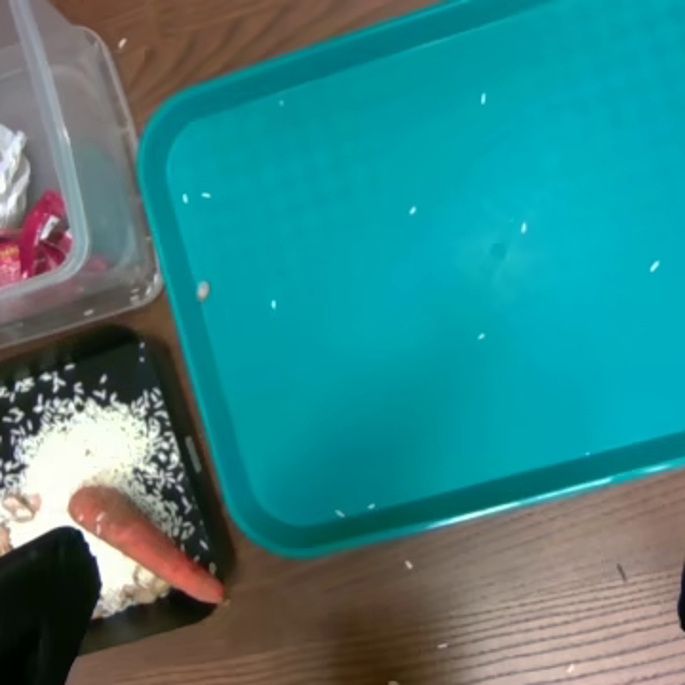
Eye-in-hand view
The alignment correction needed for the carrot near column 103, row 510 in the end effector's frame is 7 inches to the left and 7 inches down.
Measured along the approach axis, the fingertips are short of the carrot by 9 inches.
